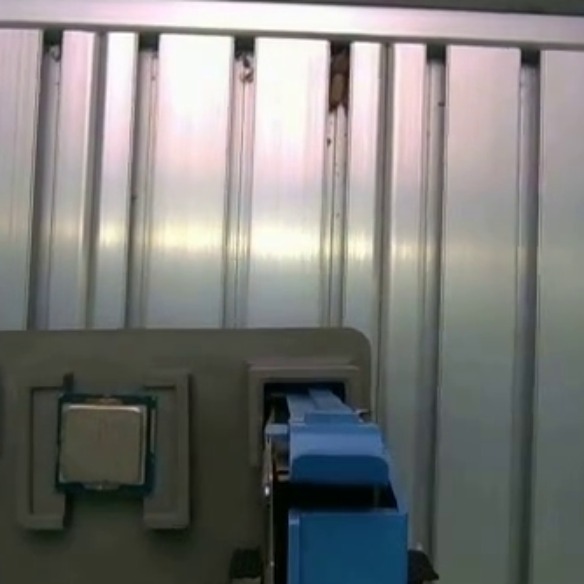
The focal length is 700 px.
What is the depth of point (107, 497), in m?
0.271
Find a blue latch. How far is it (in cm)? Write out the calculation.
Location: (348, 563)
Opposite edges: (290, 528), (407, 527)
Size in the image = √((407 - 290)² + (528 - 527)²) = 117 px
Actual size ≈ 2.0 cm
Depth = focal length × actual size / size in the image = 700 × 2.0 / 117 = 12.0 cm
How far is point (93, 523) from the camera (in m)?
0.271
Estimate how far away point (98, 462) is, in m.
0.260
